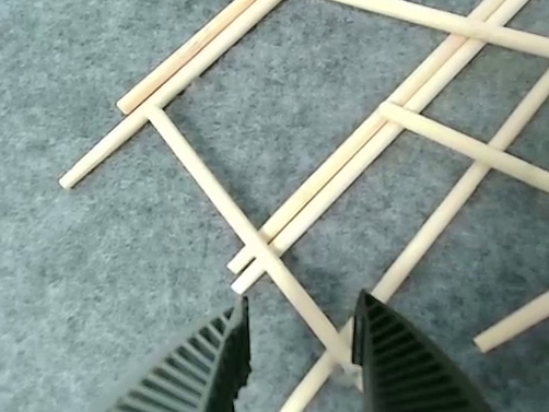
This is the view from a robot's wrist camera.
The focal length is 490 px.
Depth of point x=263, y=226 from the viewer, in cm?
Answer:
16.6 cm.
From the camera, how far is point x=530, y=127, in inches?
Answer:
6.3 in.
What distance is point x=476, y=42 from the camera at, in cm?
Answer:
16.9 cm.
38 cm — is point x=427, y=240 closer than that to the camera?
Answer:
Yes.
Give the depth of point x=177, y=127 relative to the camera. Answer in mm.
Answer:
183 mm.
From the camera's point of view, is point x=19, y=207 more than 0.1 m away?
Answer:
Yes.
